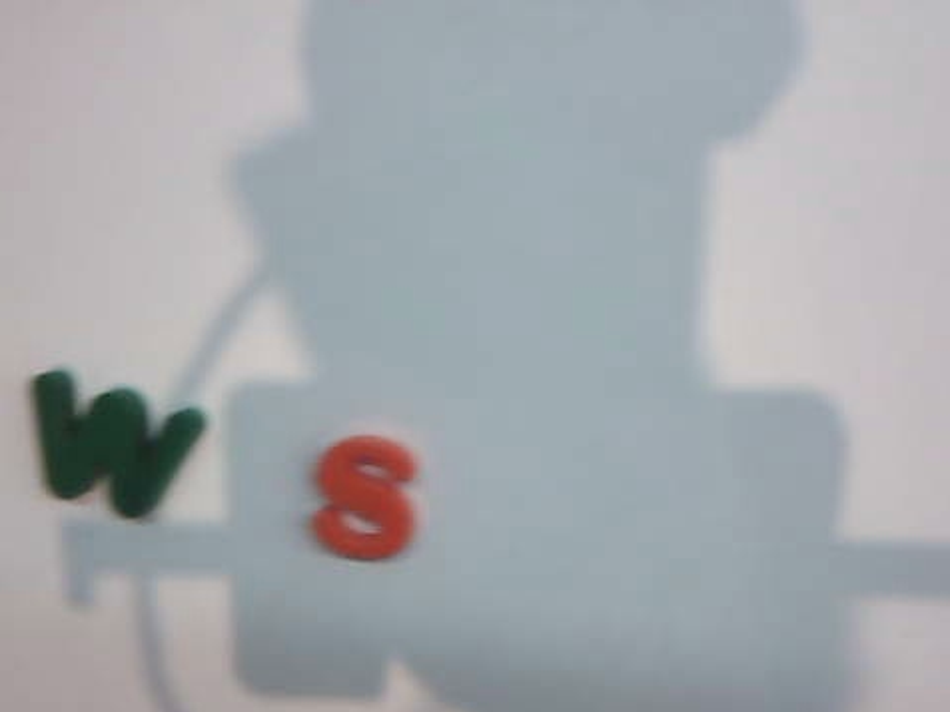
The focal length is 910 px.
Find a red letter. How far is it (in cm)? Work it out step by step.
Location: (360, 493)
Edges: (363, 437), (363, 559)
Apparent span = 559 - 437 = 122 px
Actual span ≈ 2.4 cm
Distance from the camera = focal length × actual span / apparent span = 910 × 2.4 / 122 = 17.9 cm
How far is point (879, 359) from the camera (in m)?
0.168
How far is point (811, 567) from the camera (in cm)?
17.7
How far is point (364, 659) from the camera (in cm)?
18.7
